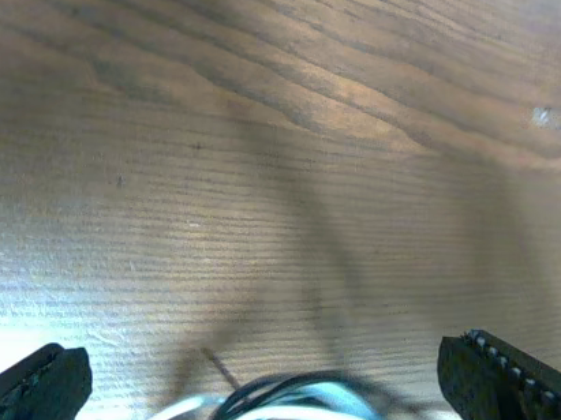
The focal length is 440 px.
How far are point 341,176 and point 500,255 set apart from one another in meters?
0.151

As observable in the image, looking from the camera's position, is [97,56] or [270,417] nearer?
[97,56]

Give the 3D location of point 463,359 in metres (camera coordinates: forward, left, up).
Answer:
(0.091, -0.036, -0.030)

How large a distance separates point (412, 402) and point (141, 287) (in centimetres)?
19.1

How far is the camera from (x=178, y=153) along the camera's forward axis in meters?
0.199

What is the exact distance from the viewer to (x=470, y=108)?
0.299m

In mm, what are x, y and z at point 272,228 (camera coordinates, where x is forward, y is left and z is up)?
(225, 5, -9)

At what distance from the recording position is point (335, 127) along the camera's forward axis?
0.243 metres

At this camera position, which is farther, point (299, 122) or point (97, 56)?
point (299, 122)

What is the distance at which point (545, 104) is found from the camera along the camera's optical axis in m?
0.342

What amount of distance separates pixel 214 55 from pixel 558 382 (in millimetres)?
184

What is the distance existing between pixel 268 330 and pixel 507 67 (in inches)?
9.82

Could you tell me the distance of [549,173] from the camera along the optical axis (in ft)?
1.143

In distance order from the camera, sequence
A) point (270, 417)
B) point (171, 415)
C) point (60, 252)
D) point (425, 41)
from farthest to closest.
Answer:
point (425, 41)
point (270, 417)
point (171, 415)
point (60, 252)

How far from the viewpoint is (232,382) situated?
21.8cm

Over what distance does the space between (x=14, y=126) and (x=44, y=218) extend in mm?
38

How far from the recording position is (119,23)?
18.3 cm

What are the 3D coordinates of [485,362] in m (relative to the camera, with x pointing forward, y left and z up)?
(0.083, -0.037, -0.028)

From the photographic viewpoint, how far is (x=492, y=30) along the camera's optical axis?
30.7 cm

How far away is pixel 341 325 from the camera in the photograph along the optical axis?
25.1 cm

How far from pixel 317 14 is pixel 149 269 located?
157 mm

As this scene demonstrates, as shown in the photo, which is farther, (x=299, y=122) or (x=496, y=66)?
(x=496, y=66)

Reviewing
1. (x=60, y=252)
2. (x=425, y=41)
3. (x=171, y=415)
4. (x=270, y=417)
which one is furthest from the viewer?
(x=425, y=41)
